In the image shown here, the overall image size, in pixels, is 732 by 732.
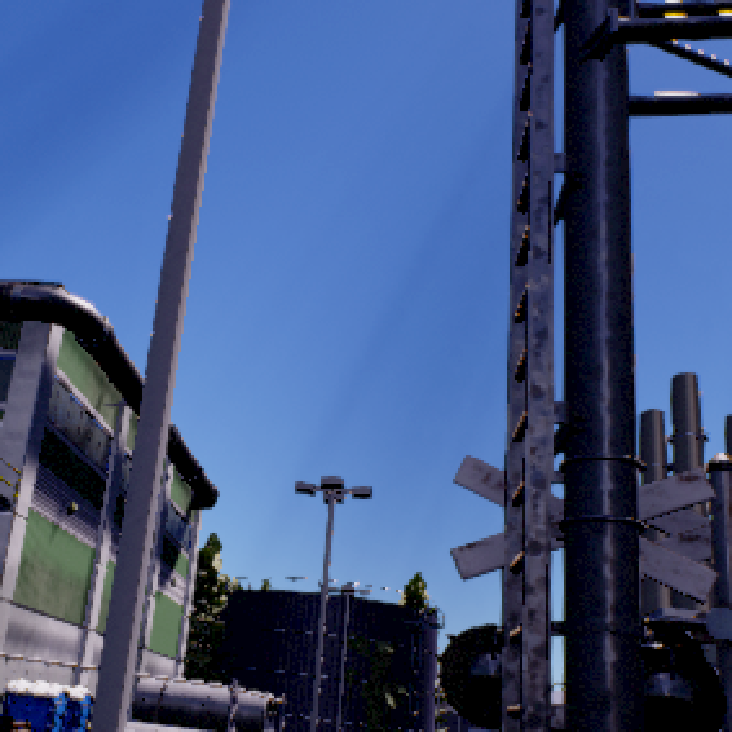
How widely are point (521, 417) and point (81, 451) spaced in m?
24.8

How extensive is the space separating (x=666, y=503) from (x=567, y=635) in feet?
4.72

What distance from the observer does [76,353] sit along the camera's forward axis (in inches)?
1075

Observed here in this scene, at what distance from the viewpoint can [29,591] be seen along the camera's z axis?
23728 mm

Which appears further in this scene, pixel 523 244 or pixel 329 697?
pixel 329 697

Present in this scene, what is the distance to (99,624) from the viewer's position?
30.3 metres

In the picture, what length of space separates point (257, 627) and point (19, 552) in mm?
43335

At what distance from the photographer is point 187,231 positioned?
611 cm

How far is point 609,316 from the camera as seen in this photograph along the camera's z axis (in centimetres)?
601

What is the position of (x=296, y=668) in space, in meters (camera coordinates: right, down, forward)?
(-5.41, 23.07, 60.66)

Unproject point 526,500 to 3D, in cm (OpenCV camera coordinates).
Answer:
(93, 85, 527)

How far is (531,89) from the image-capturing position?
651cm

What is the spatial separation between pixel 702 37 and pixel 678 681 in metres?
4.48

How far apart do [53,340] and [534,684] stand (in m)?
22.8

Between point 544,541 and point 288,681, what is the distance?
60.1 m

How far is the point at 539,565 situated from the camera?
202 inches

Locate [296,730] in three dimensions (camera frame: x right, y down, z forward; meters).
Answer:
(-5.24, 27.12, 58.78)

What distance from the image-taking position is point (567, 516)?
5.62 m

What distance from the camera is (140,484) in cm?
531
